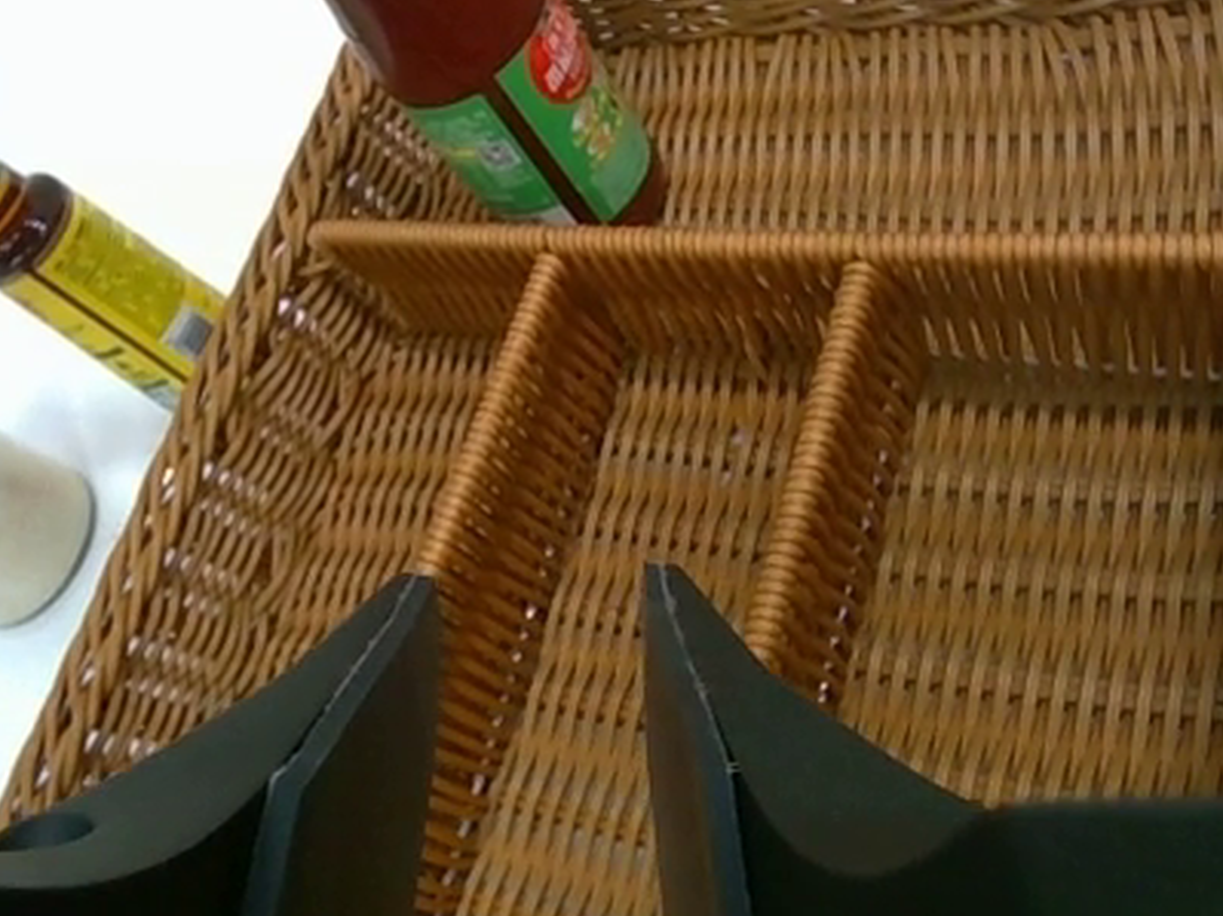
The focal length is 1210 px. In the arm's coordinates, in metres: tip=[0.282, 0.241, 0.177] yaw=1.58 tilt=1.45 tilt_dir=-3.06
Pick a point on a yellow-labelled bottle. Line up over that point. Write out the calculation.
Yellow-labelled bottle: pixel (44, 246)
Going straight down, the gripper lands at: (869, 847)
Gap right in the picture ≈ -0.191 m
Gap up in the picture ≈ 0.169 m
Picture right, in the arm's axes = (cos(yaw), sin(yaw)) = (cos(1.58), sin(1.58)) = (-0.009, 1.000)
Picture up, in the arm's axes = (-sin(yaw), cos(yaw)) = (-1.000, -0.009)
Move = gap right × picture right + gap up × picture up = -0.191 × (-0.009, 1.000) + 0.169 × (-1.000, -0.009) = (-0.167, -0.193) m
New position = tip + move = (0.282, 0.241) + (-0.167, -0.193) = (0.115, 0.048) m
Length of the move = √((-0.167)² + (-0.193)²) = 0.255 m
Lined up before moving (within 0.02 m)? 0.255 ≥ 0.02, so no
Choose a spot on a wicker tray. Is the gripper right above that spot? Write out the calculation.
Wicker tray: pixel (1006, 381)
Going straight down, the gripper lands at: (869, 847)
Gap right in the picture ≈ 0.049 m
Gap up in the picture ≈ 0.105 m
Picture right, in the arm's axes = (cos(yaw), sin(yaw)) = (cos(1.58), sin(1.58)) = (-0.009, 1.000)
Picture up, in the arm's axes = (-sin(yaw), cos(yaw)) = (-1.000, -0.009)
Move = gap right × picture right + gap up × picture up = 0.049 × (-0.009, 1.000) + 0.105 × (-1.000, -0.009) = (-0.105, 0.048) m
New position = tip + move = (0.282, 0.241) + (-0.105, 0.048) = (0.177, 0.289) m
Length of the move = √((-0.105)² + 0.048²) = 0.115 m
Lined up (within 0.02 m)? 0.115 ≥ 0.02, so no
